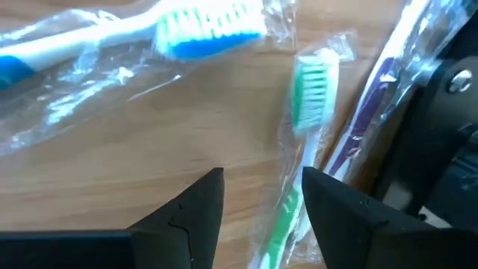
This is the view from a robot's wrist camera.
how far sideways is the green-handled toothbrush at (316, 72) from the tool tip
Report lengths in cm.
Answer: right: 1.7
